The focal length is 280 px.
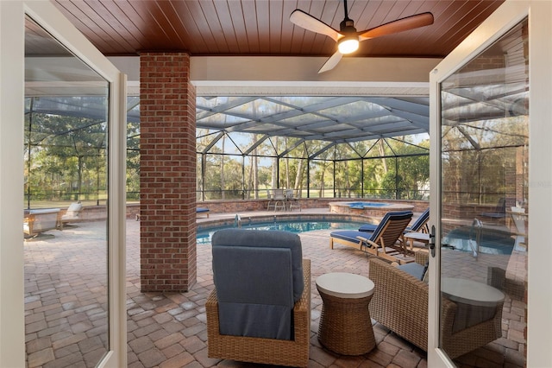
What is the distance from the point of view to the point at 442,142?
77.7 inches

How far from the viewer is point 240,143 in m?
12.2

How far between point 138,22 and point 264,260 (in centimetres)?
277

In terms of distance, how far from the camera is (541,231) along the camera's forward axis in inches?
42.2

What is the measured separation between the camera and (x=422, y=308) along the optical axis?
7.07 ft

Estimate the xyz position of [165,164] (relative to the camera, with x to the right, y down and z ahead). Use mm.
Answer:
(-1394, -244, 3461)

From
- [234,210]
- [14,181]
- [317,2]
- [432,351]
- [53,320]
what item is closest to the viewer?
[14,181]

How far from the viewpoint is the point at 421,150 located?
12.5 meters

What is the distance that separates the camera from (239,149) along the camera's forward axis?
39.7ft

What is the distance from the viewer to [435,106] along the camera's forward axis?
2.02 metres

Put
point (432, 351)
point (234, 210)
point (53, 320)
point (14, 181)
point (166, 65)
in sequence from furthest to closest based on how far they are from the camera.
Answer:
point (234, 210) > point (166, 65) > point (432, 351) > point (53, 320) > point (14, 181)

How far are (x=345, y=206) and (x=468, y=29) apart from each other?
29.5 feet

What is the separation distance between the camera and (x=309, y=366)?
205cm

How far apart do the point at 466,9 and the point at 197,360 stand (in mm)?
3985

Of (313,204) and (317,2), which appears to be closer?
(317,2)

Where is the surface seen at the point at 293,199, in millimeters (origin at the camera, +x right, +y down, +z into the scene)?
(817, 737, 12711)

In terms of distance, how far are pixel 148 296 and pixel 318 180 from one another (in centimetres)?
1183

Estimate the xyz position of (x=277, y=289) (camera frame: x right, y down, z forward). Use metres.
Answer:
(0.01, 0.71, 1.84)

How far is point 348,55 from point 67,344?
416 cm

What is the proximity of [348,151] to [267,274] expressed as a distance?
1318cm

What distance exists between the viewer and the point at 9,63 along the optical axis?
976 mm

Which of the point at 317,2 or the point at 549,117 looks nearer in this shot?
the point at 549,117

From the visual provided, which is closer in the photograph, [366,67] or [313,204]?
[366,67]
